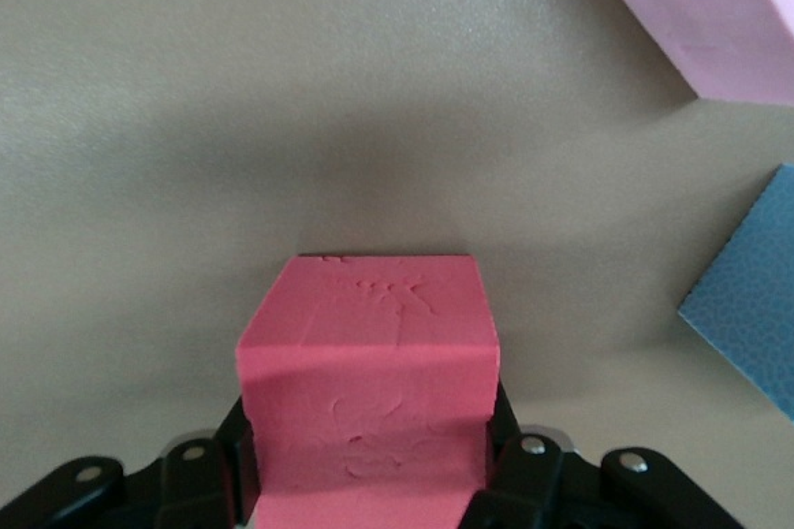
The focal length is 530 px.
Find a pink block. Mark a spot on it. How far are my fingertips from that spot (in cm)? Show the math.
Where the fingertips would meet: pixel (375, 395), depth ~ 16.4 cm
Pink block: pixel (369, 354), depth ~ 12.1 cm
Ahead = object depth - fingertip depth = 12.1 - 16.4 = -4.3 cm
Right of the fingertips ~ 0.1 cm
Down from the fingertips ~ -2.5 cm
Straight-line distance = sqrt(ahead**2 + right**2 + down**2) = sqrt((-4.3)**2 + 0.1**2 + (-2.5)**2) = 5.0 cm
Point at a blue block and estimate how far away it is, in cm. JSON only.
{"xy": [767, 302], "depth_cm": 14.5}
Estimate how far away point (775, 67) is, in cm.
10.9
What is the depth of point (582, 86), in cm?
16.0
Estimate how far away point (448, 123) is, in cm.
16.4
